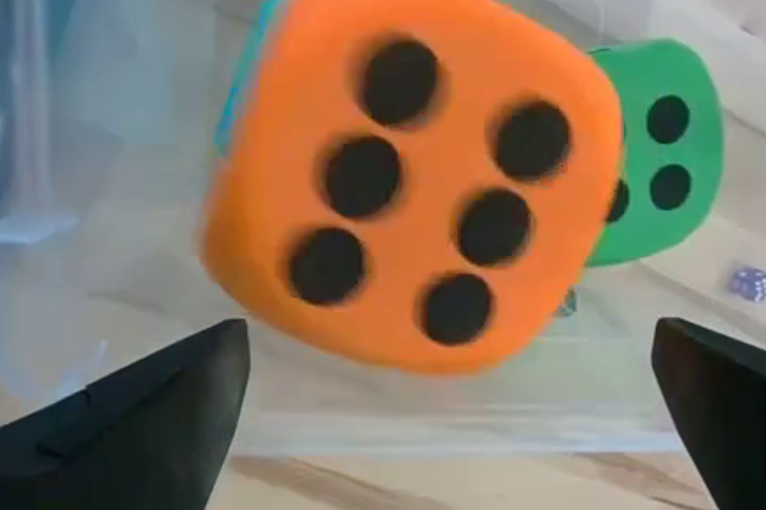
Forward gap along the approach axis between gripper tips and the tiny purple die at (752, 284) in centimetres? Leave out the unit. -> 20.8
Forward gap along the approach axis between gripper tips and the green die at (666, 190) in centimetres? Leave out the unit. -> 10.9
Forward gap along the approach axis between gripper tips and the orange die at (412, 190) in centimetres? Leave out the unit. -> 1.2
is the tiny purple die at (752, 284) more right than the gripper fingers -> Yes
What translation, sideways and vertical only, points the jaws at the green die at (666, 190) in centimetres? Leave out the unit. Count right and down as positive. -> +8.8, -0.1
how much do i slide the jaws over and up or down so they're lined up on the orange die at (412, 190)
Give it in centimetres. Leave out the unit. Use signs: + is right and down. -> -0.9, -2.6
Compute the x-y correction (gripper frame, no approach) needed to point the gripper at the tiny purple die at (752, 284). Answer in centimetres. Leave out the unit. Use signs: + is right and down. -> +19.5, +8.3
